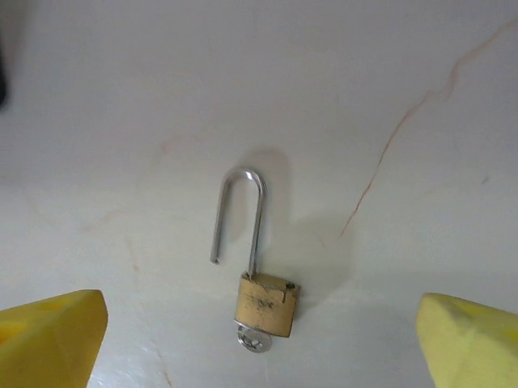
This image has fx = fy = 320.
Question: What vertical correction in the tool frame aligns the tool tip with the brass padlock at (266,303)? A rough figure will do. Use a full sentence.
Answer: The up/down offset of the brass padlock at (266,303) from the tool axis, in the gripper's own frame, is 2 inches down.

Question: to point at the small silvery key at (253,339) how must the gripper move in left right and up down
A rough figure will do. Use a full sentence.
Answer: Lining up the fingers on the small silvery key at (253,339) means moving them 0 inches to the left and 3 inches down.

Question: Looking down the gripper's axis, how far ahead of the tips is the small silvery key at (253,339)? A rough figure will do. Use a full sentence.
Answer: Ignoring sideways offset, the small silvery key at (253,339) is ahead of the fingertips along the tool axis by 2 inches.

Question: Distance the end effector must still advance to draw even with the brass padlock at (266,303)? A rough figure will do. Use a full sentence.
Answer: Ignoring sideways offset, the brass padlock at (266,303) is ahead of the fingertips along the tool axis by 2 inches.

